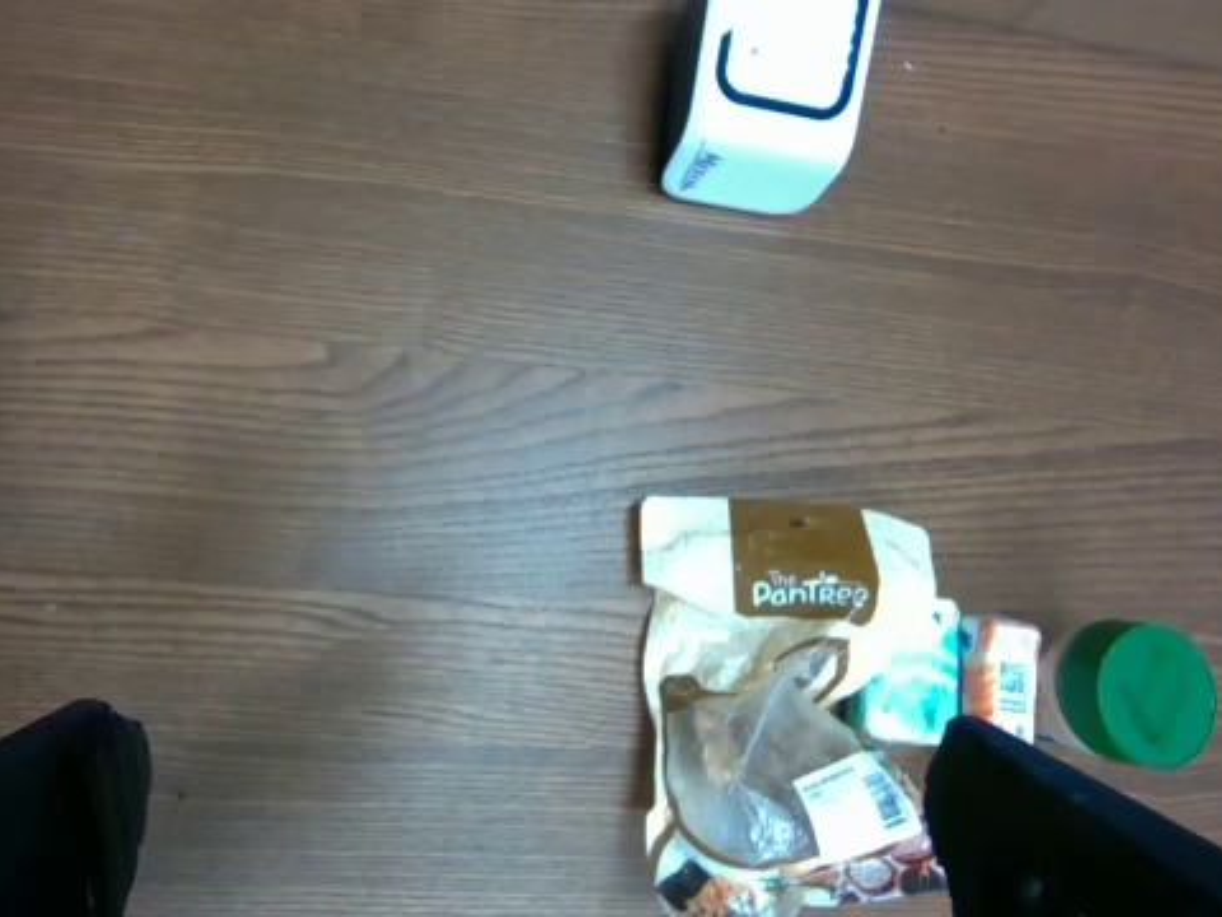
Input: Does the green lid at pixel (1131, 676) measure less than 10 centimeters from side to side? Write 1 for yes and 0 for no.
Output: 1
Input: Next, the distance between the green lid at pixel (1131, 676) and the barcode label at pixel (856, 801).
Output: It comes to 142 millimeters.
